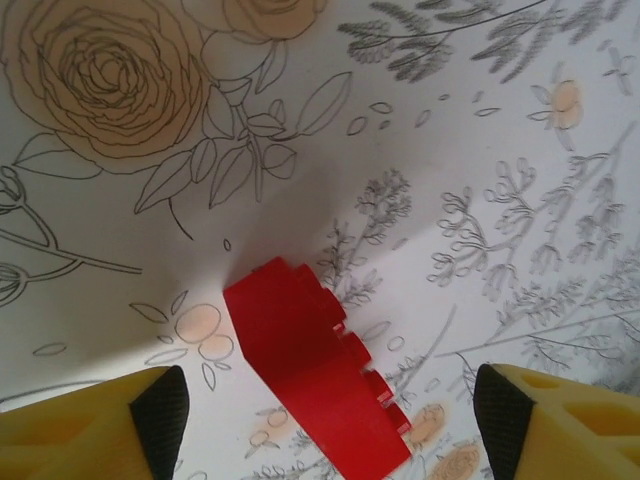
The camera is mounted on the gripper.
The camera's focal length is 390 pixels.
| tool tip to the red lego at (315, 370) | 0.7 cm |
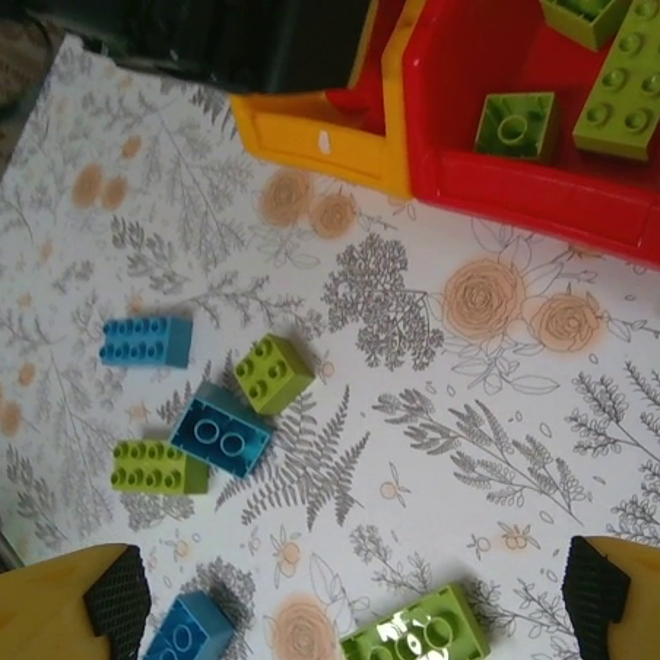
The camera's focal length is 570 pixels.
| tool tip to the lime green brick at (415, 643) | 18.7 cm |
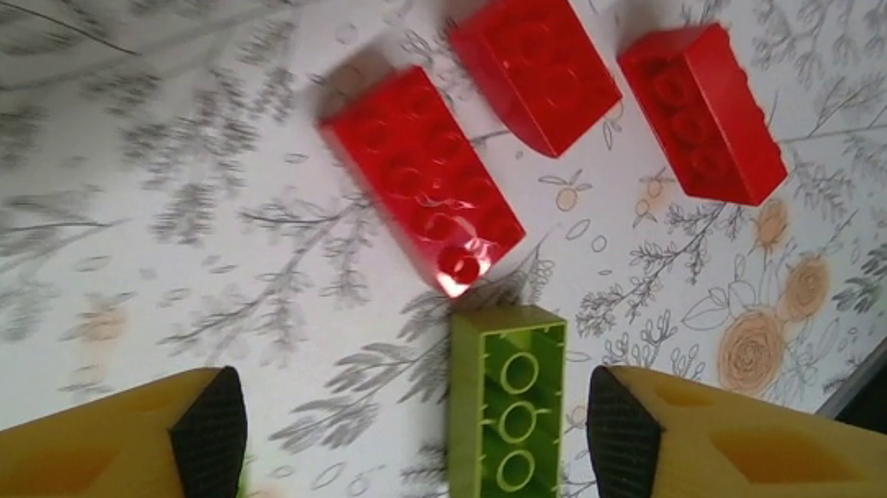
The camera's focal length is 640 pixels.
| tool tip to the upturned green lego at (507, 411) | 11.6 cm |
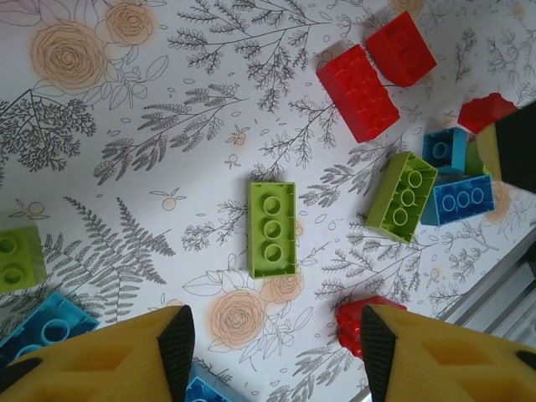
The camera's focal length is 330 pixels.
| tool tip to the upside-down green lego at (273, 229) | 13.2 cm |
